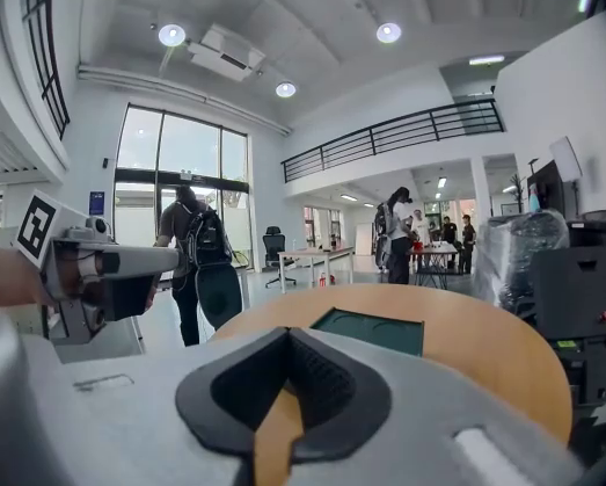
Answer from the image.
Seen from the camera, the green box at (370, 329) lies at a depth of 0.37 meters.
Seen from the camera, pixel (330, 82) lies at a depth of 3.90 meters.
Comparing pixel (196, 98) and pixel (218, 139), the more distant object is pixel (218, 139).
